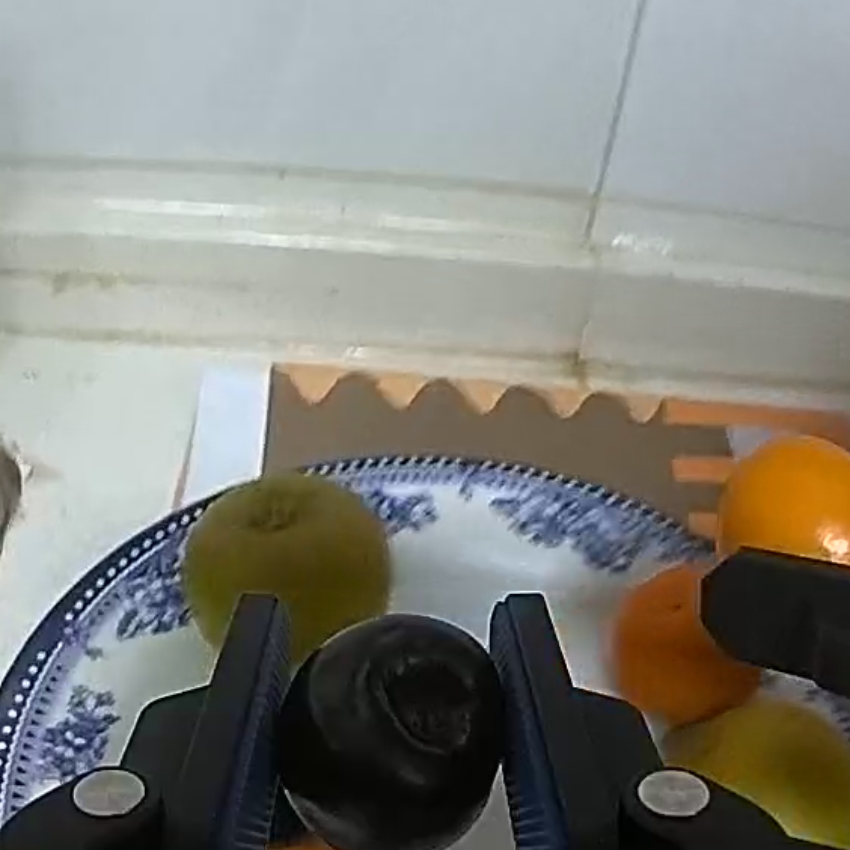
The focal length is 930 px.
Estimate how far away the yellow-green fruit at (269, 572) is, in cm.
21.1
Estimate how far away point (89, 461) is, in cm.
27.8
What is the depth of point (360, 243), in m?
0.309
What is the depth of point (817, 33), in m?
0.270
